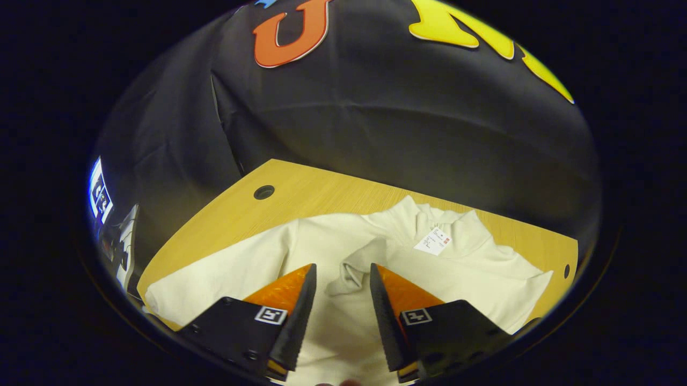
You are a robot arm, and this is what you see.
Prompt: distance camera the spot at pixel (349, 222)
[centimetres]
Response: 28.4 centimetres

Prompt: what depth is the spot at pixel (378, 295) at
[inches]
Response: 3.8 inches

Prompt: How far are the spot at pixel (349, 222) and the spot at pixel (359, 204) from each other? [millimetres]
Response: 63 millimetres

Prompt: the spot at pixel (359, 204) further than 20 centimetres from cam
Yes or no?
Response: Yes

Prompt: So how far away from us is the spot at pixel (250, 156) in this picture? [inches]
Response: 24.0 inches

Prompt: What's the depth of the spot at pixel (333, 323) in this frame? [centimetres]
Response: 15.0 centimetres

